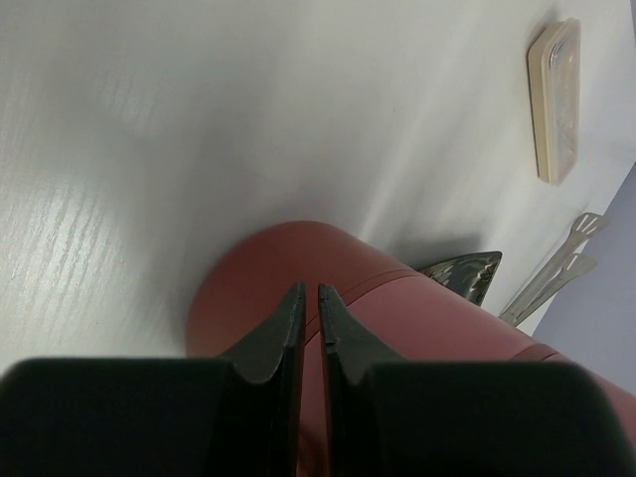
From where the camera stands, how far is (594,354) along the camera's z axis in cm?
79.2

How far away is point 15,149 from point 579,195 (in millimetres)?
718

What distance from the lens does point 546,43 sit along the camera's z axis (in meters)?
0.342

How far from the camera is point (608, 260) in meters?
0.810

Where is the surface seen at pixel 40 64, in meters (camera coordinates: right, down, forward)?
(-0.109, -0.070, 0.150)

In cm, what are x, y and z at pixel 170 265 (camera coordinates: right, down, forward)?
(-8.5, 1.4, 22.1)

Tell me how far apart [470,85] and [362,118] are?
0.124 metres

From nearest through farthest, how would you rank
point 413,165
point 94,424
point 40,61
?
point 94,424 → point 40,61 → point 413,165

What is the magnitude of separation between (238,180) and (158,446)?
0.205 meters

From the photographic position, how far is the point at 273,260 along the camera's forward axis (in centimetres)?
22.6

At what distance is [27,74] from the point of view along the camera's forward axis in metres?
0.149

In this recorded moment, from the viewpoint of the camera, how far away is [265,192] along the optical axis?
24.1 cm

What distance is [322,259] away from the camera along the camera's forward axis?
0.731 feet

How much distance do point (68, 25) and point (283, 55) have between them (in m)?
0.101

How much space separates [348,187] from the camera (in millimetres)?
284

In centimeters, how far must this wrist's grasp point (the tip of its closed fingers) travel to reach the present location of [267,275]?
7.6

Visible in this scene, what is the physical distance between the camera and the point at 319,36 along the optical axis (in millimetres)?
219

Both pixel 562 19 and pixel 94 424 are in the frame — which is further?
pixel 562 19

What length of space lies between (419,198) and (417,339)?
0.640ft

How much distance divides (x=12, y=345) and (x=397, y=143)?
26.9cm

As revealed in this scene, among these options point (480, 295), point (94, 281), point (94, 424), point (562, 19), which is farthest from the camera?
point (480, 295)

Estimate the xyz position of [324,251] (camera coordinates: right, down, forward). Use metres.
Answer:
(0.003, 0.006, 0.230)

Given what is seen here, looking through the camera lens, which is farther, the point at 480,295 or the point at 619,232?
the point at 619,232

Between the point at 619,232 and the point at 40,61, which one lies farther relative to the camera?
the point at 619,232

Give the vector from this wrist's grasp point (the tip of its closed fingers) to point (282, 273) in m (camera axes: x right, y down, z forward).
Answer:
(-0.019, -0.002, 0.069)

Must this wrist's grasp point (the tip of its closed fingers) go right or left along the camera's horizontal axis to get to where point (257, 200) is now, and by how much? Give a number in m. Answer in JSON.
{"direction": "left", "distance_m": 0.036}

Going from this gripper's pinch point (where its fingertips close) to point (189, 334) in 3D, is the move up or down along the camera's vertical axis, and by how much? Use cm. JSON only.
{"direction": "down", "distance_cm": 3.8}
